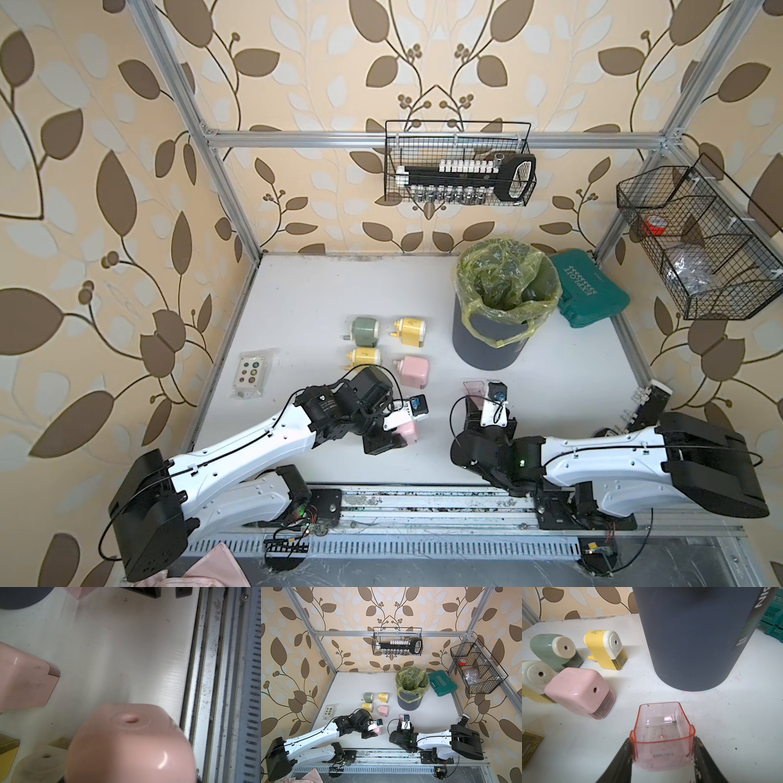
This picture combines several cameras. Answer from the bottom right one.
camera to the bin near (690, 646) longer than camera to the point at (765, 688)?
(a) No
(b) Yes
(a)
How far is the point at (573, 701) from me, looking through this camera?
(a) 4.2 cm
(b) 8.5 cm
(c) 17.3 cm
(c)
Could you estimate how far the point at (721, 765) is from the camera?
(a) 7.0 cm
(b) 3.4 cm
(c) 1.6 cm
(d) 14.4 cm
(d)
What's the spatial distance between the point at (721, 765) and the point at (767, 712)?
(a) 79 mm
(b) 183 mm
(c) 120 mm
(c)
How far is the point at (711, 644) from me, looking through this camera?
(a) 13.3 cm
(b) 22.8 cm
(a)
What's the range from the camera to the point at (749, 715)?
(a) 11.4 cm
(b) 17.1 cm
(b)
